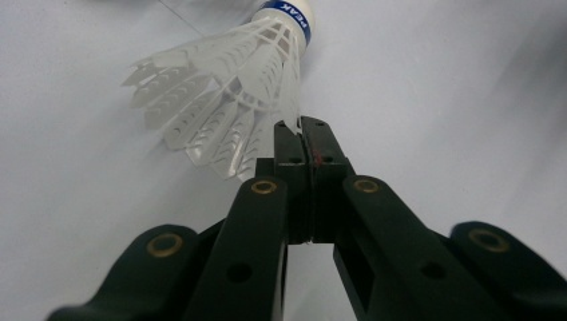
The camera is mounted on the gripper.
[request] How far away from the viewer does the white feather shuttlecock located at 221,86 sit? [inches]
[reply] ~4.0 inches
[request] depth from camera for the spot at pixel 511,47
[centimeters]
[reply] ~16.7 centimeters
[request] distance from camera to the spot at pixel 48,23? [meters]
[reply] ~0.118 meters
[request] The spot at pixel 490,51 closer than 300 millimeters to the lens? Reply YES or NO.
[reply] YES
